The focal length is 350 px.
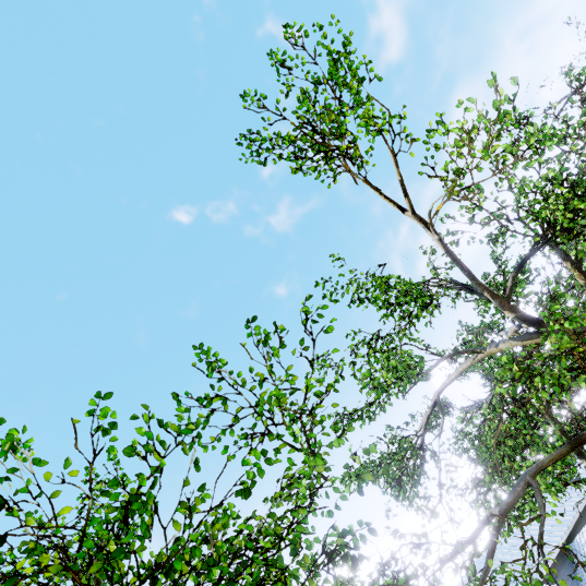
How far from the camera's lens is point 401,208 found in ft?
28.6

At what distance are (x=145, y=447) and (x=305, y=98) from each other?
26.2ft

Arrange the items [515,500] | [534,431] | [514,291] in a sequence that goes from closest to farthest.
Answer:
1. [515,500]
2. [534,431]
3. [514,291]

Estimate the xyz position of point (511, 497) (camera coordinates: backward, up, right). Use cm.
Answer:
(-696, -410, 446)

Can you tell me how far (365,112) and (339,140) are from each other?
1627mm

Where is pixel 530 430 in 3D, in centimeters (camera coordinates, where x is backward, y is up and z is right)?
(-912, -365, 644)

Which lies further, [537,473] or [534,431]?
[534,431]

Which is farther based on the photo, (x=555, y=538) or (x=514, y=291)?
(x=555, y=538)

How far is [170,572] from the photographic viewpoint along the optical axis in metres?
4.16

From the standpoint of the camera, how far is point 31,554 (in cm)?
408

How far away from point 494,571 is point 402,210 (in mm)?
8385

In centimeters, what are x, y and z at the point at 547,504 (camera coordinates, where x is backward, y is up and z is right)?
(-2673, -1645, 2005)

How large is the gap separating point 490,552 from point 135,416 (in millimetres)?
6837

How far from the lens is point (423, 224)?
28.4 ft

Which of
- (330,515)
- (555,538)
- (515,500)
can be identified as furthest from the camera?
(555,538)

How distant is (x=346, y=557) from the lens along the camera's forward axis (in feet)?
13.4

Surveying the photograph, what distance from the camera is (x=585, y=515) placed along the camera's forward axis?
24138 mm

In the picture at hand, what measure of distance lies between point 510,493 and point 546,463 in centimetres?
100

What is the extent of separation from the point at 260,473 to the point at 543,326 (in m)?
8.00

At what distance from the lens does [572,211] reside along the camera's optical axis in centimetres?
815

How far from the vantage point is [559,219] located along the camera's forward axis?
6.86 m

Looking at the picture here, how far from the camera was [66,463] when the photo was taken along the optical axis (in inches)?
167
